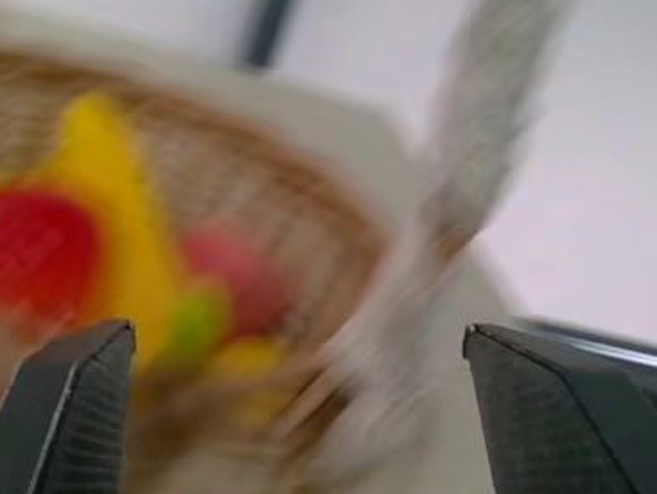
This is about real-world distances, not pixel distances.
**Question:** What is the distance between the spot at pixel (110, 268) and the spot at pixel (155, 149), measured point to point? Use a full sentence.
**Answer:** Measured in 3D, the distance from the spot at pixel (110, 268) to the spot at pixel (155, 149) is 0.094 meters.

**Question:** Is it the case that the spot at pixel (512, 338) is closer to the camera than the spot at pixel (110, 268)?
**Answer:** Yes.

**Question:** How far from the camera would you say the spot at pixel (155, 149) is? Use a full sentence.
**Answer:** The distance from the camera to the spot at pixel (155, 149) is 0.293 meters.

**Question:** Distance, the spot at pixel (512, 338) to the spot at pixel (569, 448)? Use a full sentence.
**Answer:** The spot at pixel (512, 338) and the spot at pixel (569, 448) are 0.022 meters apart.

**Question:** How far off is the spot at pixel (42, 101) from whoever took this picture? Use a full sentence.
**Answer:** Seen from the camera, the spot at pixel (42, 101) lies at a depth of 0.271 meters.

**Question:** Which has the larger depth value, the spot at pixel (569, 448) or the spot at pixel (225, 193)? Use a full sentence.
**Answer:** From the camera's viewpoint, the farther of the spot at pixel (569, 448) and the spot at pixel (225, 193) is the spot at pixel (225, 193).

**Question:** Any idea how far the spot at pixel (42, 101) is from the spot at pixel (216, 160)? Use a full sentence.
**Answer:** The spot at pixel (216, 160) lies at a distance from the spot at pixel (42, 101) of about 0.073 meters.

**Question:** Looking at this photo, what's the depth of the spot at pixel (216, 160)? Use a full sentence.
**Answer:** In camera coordinates, the spot at pixel (216, 160) has a depth of 0.297 meters.

